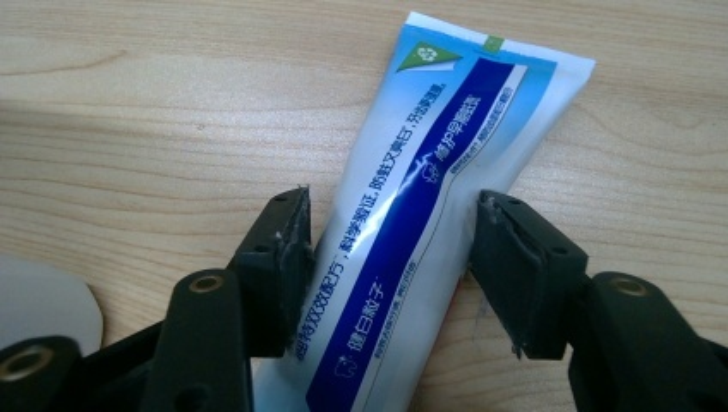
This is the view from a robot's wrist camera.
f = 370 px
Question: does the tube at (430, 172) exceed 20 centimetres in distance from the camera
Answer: No

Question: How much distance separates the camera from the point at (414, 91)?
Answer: 11.1 centimetres

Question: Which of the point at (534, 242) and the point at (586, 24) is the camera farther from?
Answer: The point at (586, 24)

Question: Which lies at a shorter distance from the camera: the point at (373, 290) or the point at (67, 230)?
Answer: The point at (373, 290)

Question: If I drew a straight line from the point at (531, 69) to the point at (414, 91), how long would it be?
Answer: 3.6 centimetres

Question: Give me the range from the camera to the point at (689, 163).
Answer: 11.8 centimetres

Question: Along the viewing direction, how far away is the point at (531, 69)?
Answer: 11.2 centimetres

